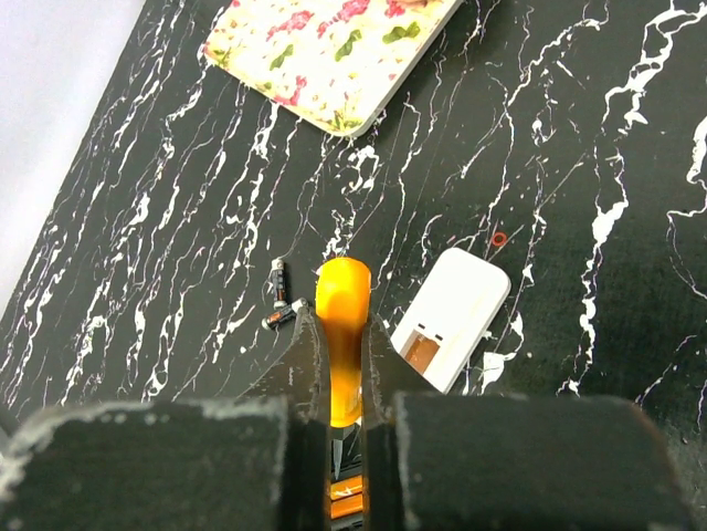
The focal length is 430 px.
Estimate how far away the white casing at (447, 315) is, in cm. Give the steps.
True size ≈ 4.8 cm
Edge pixels: (416, 296), (481, 336)
Apparent size = √((481 − 416)² + (336 − 296)²) = 76 px
Depth = focal length × true size / apparent size = 430 × 4.8 / 76 = 27.2 cm
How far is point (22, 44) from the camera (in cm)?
59.8
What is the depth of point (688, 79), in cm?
25.5
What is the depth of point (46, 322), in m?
0.553
